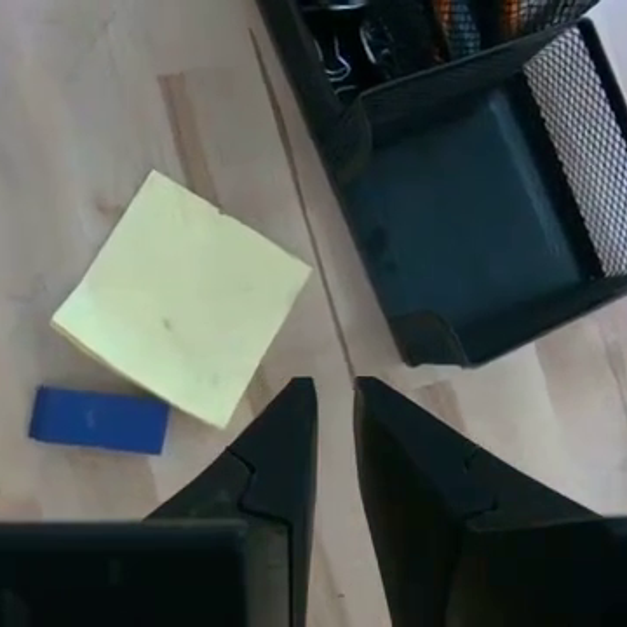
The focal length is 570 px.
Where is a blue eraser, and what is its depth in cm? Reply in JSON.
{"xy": [79, 418], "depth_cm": 21.0}
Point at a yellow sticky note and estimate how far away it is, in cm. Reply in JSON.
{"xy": [180, 303], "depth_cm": 22.4}
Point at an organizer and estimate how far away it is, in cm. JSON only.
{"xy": [512, 229], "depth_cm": 25.6}
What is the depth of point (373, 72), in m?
0.227
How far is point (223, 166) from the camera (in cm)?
23.5
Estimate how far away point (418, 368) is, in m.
0.245
